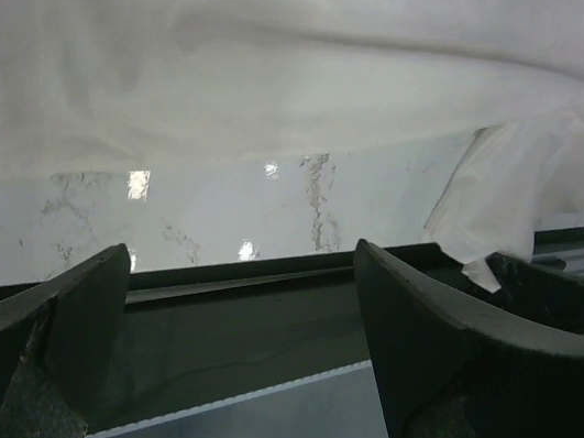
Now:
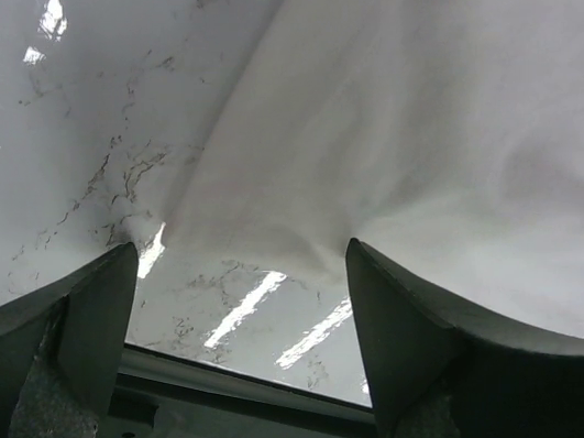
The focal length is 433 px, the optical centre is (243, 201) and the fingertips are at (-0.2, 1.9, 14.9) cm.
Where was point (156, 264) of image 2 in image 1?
[3, 203]
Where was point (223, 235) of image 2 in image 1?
[31, 157]
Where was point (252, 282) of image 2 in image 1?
[87, 191]
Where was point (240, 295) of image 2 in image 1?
[85, 205]
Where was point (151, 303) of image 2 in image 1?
[27, 239]
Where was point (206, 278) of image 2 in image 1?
[53, 202]
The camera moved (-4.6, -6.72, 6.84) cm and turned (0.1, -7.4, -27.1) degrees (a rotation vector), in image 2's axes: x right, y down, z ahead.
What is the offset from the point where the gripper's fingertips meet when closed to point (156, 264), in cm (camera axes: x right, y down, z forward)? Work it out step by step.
In image 1: (3, 203)
Lens distortion: small
Without the rotation = (3, 203) rotated by (-0.1, 7.4, 27.1) degrees = (93, 113)
Shift in y = 113 - 264 = -151 px
Pixels from centre = 113 - 201 = -88 px
Depth = (focal length × move down - pixels from centre × move ahead) / shift = (433 × (-6.72) - (-88) × 6.84) / (-151) = (-2909.76 - (-601.92)) / (-151) = -2307.84 / (-151) = 15.3 cm
Right of the camera = (x - centre x) × depth / focal length = (156 - 243) × 15.3 / 433 = -3.1 cm
Down from the camera = (y - centre y) × depth / focal length = (264 - 201) × 15.3 / 433 = 2.2 cm
From the fingertips = (right, down, depth) - fingertips = (-3.1, 2.2, 15.3) - (-0.2, 1.9, 14.9) = (-2.9, 0.3, 0.4) cm
If I closed now, would that point be between the fingertips? maybe
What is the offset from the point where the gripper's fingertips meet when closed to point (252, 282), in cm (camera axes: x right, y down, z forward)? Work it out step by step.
In image 1: (87, 191)
Lens distortion: small
Without the rotation = (87, 191) rotated by (-0.1, 7.4, 27.1) degrees = (166, 137)
Shift in y = 137 - 282 = -145 px
Pixels from centre = 137 - 201 = -64 px
Depth = (focal length × move down - pixels from centre × move ahead) / shift = (433 × (-6.72) - (-64) × 6.84) / (-145) = (-2909.76 - (-437.76)) / (-145) = -2472 / (-145) = 17.0 cm
Right of the camera = (x - centre x) × depth / focal length = (252 - 243) × 17.0 / 433 = 0.4 cm
Down from the camera = (y - centre y) × depth / focal length = (282 - 201) × 17.0 / 433 = 3.2 cm
From the fingertips = (right, down, depth) - fingertips = (0.4, 3.2, 17.0) - (-0.2, 1.9, 14.9) = (0.6, 1.3, 2.1) cm
If I closed now, would that point be between the fingertips? no
